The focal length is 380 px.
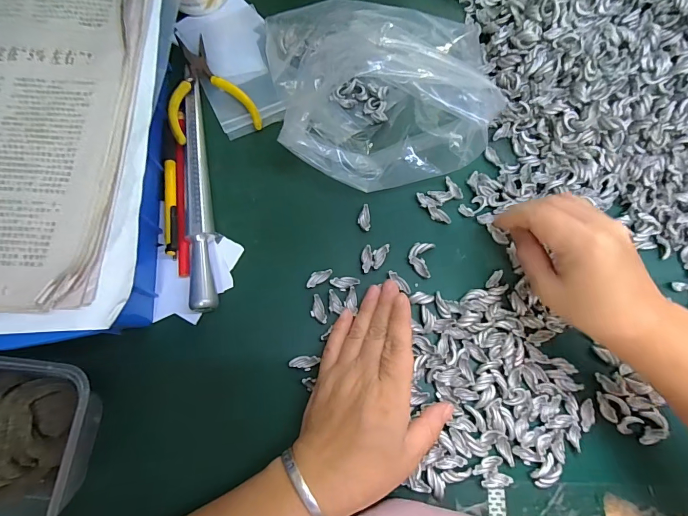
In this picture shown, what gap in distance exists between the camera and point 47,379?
0.25 metres

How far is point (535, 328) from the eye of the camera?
12.59 inches

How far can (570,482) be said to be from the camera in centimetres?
29.2

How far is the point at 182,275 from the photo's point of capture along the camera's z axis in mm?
317

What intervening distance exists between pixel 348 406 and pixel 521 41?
36.0 cm

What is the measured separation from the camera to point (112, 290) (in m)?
0.22

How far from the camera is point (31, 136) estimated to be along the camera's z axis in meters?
0.24

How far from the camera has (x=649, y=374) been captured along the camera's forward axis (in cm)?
24.8

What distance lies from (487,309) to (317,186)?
7.19 inches

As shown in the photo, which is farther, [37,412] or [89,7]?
[89,7]

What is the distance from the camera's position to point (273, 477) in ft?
0.82

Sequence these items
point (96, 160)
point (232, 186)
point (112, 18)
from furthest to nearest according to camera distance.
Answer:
1. point (232, 186)
2. point (112, 18)
3. point (96, 160)

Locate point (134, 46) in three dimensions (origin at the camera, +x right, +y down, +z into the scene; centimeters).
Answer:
(-14.4, -14.5, 26.4)

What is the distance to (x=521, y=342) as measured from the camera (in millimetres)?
315

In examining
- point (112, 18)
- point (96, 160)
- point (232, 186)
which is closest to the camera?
point (96, 160)

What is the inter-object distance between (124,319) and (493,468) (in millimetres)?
301

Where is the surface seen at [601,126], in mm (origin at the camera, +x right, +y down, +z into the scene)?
(235, -120, 350)

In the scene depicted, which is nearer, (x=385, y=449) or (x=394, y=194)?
(x=385, y=449)

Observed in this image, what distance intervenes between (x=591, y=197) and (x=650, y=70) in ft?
0.38

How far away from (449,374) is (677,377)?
0.14 m

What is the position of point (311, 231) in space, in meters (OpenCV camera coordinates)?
(-0.029, -0.024, 0.342)

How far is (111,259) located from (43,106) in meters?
0.12

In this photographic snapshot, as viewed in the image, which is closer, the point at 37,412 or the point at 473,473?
the point at 37,412
